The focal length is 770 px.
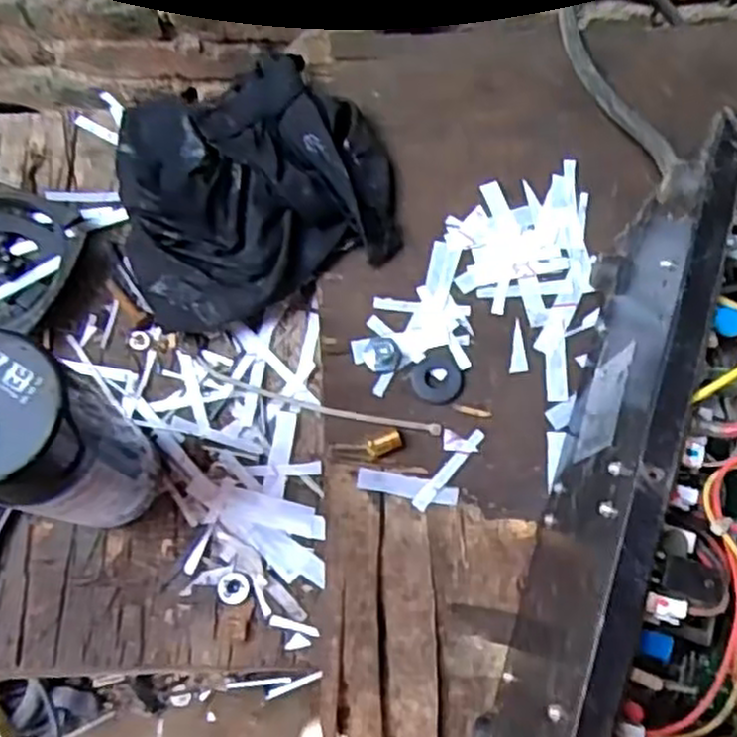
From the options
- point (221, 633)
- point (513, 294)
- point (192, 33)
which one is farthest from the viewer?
point (192, 33)

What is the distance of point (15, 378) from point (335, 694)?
0.244 metres

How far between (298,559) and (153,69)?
51.9 centimetres

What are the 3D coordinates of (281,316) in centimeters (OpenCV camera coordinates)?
(-5.3, -3.2, 46.9)

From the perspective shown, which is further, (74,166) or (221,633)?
(74,166)

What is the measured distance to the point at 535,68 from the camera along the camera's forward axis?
49.6 centimetres

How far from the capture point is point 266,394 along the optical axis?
453mm

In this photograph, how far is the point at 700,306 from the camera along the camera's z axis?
0.320 meters

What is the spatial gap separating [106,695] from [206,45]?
898mm

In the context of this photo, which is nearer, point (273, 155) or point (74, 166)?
point (273, 155)

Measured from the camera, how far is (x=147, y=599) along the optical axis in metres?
0.427

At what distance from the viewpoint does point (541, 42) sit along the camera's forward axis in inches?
19.79

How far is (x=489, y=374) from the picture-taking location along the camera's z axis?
1.498ft

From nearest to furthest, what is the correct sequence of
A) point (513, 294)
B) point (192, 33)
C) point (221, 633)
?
point (221, 633) → point (513, 294) → point (192, 33)

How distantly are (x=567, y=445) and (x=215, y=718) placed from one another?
0.878 m

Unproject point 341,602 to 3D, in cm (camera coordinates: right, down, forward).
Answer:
(-1.5, 12.7, 41.4)

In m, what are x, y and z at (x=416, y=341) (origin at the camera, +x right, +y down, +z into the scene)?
(0.029, -0.016, 0.457)

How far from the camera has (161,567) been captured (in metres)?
0.430

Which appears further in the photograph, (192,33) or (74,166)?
(192,33)

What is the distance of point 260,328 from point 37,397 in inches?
8.32

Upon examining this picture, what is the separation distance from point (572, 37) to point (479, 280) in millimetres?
174

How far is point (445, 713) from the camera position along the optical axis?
410 millimetres

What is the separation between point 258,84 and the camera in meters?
0.456
